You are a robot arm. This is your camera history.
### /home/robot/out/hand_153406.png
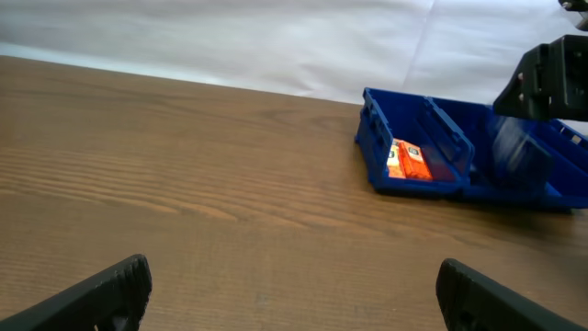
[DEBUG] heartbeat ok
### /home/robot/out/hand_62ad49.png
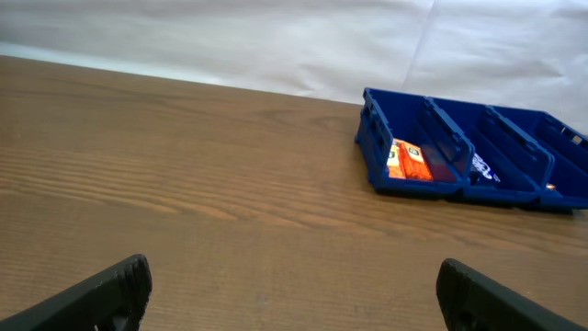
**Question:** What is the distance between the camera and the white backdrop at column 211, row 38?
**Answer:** Close to 545 mm.

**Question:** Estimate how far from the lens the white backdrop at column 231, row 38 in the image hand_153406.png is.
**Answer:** 543 mm from the camera.

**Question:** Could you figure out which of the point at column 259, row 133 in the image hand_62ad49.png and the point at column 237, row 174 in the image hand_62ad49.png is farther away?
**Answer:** The point at column 259, row 133 in the image hand_62ad49.png is further away.

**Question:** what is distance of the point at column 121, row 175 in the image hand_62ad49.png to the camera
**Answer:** About 345 mm.

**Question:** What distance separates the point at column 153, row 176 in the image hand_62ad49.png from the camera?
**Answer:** 351 mm from the camera.

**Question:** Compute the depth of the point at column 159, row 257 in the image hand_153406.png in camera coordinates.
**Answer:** It's roughly 265 mm from the lens.

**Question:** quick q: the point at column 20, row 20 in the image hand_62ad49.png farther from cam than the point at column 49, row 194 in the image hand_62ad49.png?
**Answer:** yep

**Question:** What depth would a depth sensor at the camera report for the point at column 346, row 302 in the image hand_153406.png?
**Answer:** 254 mm from the camera.

